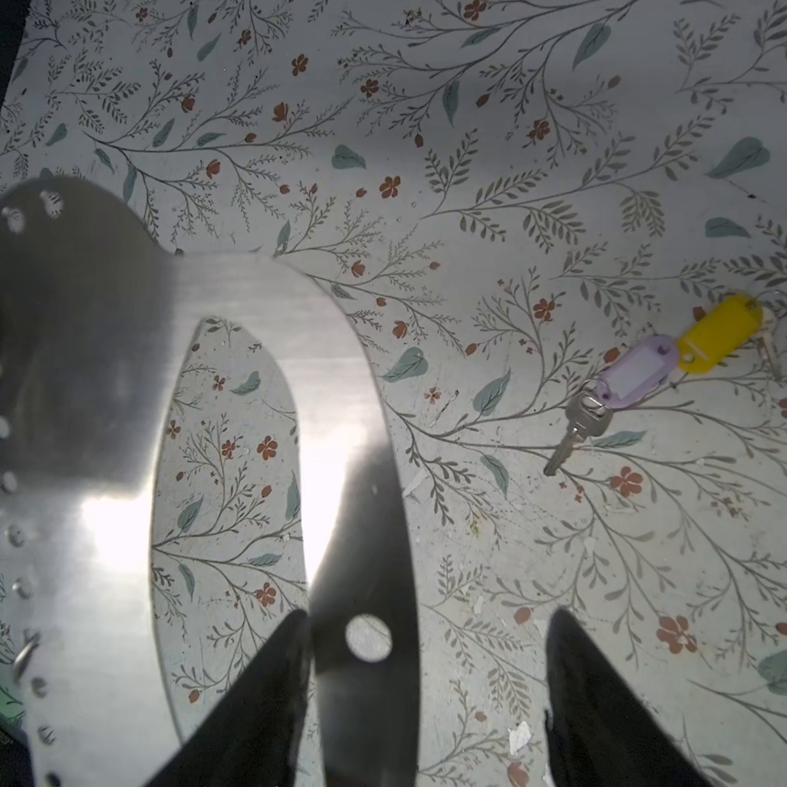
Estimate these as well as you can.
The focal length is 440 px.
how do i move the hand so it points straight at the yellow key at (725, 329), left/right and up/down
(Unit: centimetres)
right: 15.6, up: 0.8
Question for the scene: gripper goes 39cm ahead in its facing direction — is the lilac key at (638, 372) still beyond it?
No
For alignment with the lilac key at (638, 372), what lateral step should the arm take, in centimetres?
right: 11.4
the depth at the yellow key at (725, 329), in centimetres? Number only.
23.8
